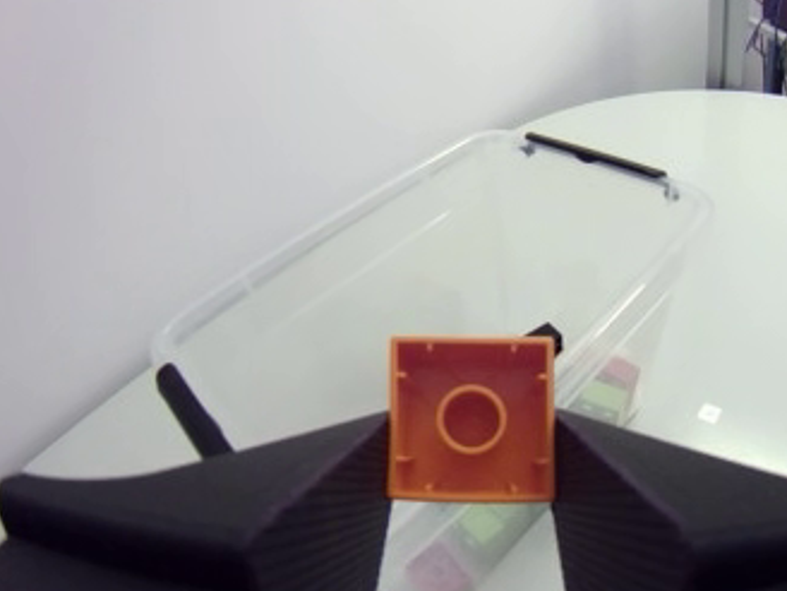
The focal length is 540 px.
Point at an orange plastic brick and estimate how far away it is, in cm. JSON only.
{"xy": [473, 421], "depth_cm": 10.5}
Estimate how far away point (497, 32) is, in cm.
73.5
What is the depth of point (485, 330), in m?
0.45
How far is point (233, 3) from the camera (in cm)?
45.3
